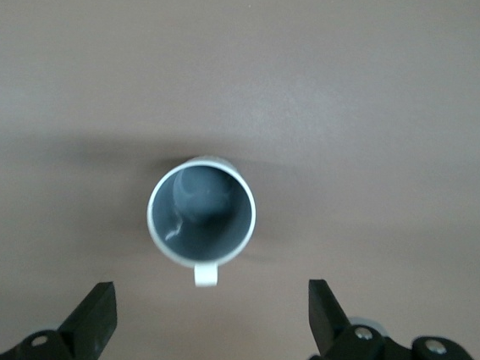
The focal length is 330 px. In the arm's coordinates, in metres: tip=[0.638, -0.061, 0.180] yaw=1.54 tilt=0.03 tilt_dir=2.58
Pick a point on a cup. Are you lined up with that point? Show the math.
Cup: pixel (201, 207)
Where the gripper would land: (219, 207)
Gap right in the picture ≈ -0.020 m
Gap up in the picture ≈ -0.001 m
Picture right, in the arm's axes = (cos(yaw), sin(yaw)) = (cos(1.54), sin(1.54)) = (0.031, 1.000)
Picture up, in the arm's axes = (-sin(yaw), cos(yaw)) = (-1.000, 0.031)
Move = gap right * picture right + gap up * picture up = -0.020 * (0.031, 1.000) + (-0.001) * (-1.000, 0.031) = (0.000, -0.020) m
Target = tip + move = (0.638, -0.061) + (0.000, -0.020) = (0.638, -0.081) m
Length of the move = sqrt(0.000^2 + (-0.020)^2) = 0.02000 m
Lined up (within 0.02 m)? 0.02000 >= 0.02, so no
